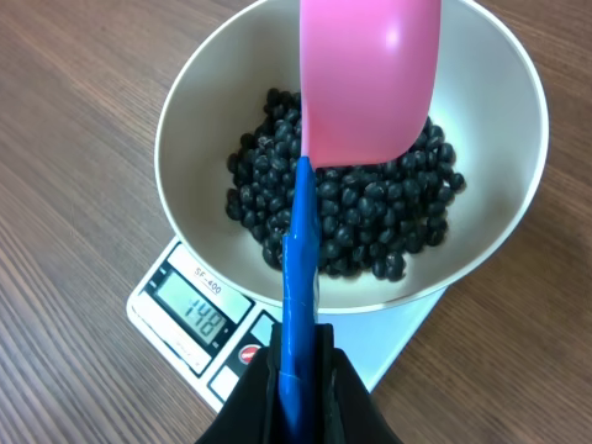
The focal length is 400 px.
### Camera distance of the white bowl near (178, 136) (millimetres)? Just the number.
199

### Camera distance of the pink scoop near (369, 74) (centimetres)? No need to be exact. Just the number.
11

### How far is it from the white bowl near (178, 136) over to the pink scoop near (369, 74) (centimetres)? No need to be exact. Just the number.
12

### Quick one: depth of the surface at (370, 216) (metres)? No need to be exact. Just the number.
0.20

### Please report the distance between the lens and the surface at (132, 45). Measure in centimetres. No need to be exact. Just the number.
36

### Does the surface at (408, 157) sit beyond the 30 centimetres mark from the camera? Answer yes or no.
No.

